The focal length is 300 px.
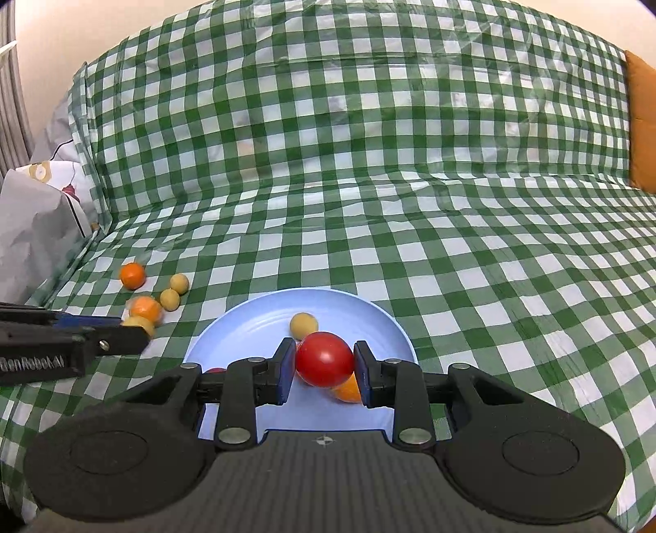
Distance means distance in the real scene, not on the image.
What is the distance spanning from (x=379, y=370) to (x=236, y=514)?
0.075m

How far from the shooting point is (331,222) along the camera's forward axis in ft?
1.499

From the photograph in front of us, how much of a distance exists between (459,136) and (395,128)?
0.137 m

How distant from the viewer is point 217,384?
8.6cm

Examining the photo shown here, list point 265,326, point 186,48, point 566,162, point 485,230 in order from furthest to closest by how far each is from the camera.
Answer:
point 566,162
point 186,48
point 485,230
point 265,326

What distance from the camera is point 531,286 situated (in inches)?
12.18

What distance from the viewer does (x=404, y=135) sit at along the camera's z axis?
0.546 m

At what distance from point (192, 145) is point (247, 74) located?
0.582ft

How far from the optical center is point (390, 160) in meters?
0.573

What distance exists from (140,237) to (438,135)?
0.611m

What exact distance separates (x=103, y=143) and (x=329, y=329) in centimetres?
63.0

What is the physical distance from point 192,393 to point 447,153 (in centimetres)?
62.8

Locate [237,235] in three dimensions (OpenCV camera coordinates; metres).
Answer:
(-0.135, -0.059, 0.462)

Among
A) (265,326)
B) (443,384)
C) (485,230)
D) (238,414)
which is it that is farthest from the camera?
(485,230)

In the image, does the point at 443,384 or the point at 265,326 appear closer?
the point at 443,384

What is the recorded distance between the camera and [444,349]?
26.5 cm

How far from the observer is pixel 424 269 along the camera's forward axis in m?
0.358

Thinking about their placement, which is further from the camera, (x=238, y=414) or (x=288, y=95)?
(x=288, y=95)

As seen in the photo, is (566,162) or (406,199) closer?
(406,199)

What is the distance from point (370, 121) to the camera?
53.4cm

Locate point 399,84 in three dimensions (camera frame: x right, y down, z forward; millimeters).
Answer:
(145, -365, 498)

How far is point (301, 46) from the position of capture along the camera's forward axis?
18.29 inches

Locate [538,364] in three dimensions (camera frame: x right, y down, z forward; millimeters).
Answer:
(203, 86, 231)
